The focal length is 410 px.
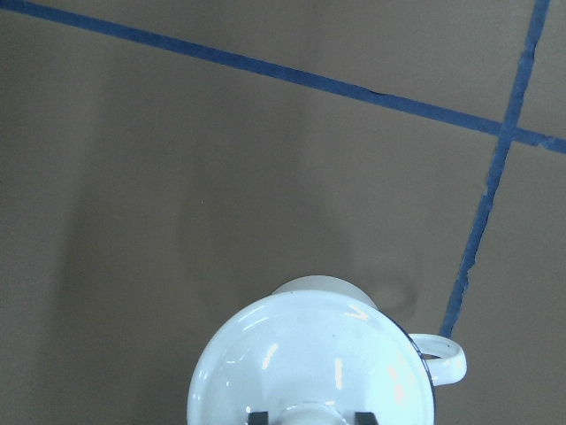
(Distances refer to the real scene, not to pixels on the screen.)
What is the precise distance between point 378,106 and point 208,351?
205 millimetres

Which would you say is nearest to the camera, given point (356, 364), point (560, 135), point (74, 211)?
point (356, 364)

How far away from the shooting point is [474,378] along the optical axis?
0.296 m

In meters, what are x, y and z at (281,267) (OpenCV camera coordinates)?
(-0.001, 0.040, 0.303)

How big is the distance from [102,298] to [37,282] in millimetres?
54

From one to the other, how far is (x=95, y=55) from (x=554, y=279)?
374mm

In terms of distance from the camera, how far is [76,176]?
12.33 inches

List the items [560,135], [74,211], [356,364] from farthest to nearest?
[74,211]
[560,135]
[356,364]

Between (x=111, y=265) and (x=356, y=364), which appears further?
(x=111, y=265)

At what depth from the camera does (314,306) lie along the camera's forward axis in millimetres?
178

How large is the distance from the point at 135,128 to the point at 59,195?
7.9cm

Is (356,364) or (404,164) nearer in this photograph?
(356,364)

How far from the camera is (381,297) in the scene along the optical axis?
0.299 m

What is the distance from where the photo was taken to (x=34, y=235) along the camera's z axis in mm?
317

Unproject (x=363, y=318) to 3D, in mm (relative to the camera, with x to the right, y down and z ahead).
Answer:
(35, 45, 179)

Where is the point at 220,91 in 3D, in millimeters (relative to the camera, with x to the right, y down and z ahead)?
(-46, -90, 303)

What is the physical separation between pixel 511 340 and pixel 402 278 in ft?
0.291

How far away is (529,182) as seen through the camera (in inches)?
11.35

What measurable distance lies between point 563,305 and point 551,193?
80 millimetres

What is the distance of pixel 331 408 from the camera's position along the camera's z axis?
0.540 ft

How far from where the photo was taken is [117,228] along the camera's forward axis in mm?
312

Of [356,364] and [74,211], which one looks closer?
[356,364]

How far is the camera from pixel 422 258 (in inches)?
11.64
